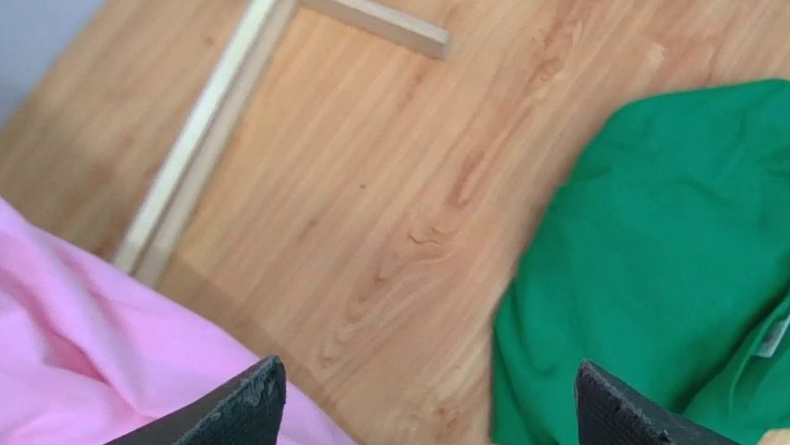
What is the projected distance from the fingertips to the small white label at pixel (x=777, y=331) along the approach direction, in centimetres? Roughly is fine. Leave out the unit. 16
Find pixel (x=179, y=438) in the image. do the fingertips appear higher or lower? higher
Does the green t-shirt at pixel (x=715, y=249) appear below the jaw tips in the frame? no
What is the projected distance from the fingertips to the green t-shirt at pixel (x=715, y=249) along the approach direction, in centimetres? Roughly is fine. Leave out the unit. 21
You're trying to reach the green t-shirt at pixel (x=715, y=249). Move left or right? right
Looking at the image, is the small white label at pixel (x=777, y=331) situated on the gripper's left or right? right
